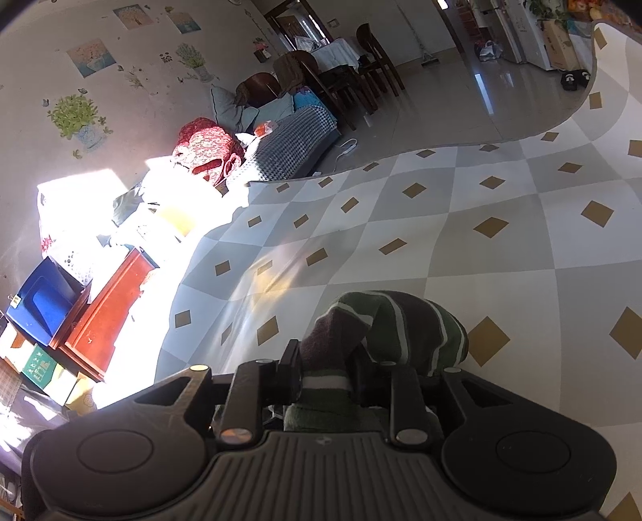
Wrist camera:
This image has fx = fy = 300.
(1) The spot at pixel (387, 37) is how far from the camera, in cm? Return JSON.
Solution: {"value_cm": 328.3}
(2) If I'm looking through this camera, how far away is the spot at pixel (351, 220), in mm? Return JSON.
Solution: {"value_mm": 663}
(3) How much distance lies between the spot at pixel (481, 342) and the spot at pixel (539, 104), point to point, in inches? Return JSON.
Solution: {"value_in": 71.3}
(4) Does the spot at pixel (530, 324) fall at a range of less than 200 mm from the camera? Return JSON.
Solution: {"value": false}
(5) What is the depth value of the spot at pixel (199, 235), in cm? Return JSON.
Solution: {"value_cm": 92.3}
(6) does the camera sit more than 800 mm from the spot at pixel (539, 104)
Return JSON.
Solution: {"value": true}
